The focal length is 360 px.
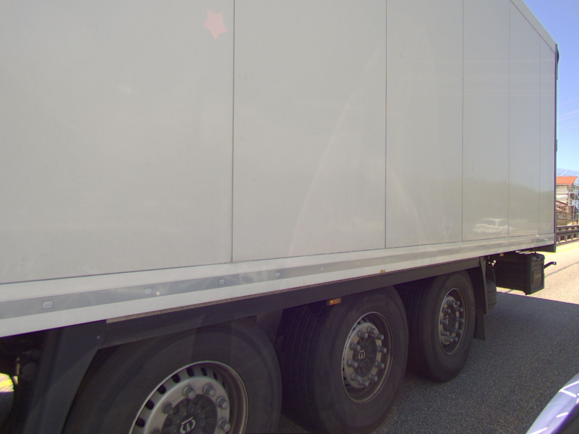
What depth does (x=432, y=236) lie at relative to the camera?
9.29 ft

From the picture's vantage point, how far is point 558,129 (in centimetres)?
538

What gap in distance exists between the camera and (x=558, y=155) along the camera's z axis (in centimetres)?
536

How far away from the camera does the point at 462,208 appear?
10.5 feet

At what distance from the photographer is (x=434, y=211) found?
288 centimetres

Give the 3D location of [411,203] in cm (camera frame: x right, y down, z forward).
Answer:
(90, -10, 267)

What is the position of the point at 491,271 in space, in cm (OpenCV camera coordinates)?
(332, 87, 598)

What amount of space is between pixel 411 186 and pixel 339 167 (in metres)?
1.05

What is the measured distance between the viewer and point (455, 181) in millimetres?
3090

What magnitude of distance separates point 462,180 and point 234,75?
253 cm

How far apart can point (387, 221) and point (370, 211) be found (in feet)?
0.60

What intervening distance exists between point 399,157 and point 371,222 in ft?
2.12

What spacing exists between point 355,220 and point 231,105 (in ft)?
3.42

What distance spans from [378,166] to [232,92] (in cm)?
120

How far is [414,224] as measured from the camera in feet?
8.75

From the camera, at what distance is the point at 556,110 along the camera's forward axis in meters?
5.29

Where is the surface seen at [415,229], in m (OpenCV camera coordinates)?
(0.94, 0.09, 2.70)

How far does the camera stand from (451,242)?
120 inches
